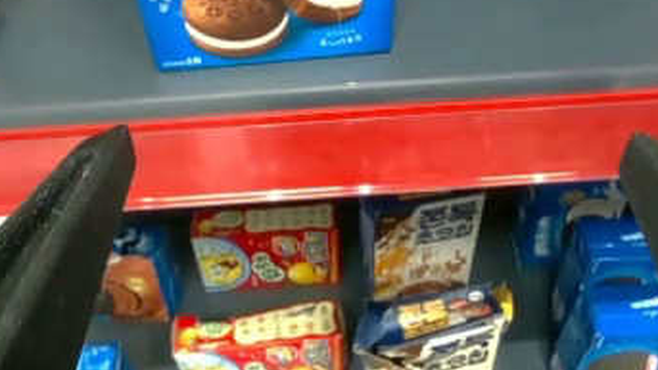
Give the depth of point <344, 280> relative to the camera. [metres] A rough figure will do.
0.66 metres
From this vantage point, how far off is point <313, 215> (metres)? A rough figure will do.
0.61 metres
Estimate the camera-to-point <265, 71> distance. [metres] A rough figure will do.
0.29 metres
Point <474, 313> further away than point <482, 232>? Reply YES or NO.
NO
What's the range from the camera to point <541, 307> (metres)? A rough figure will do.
0.65 metres
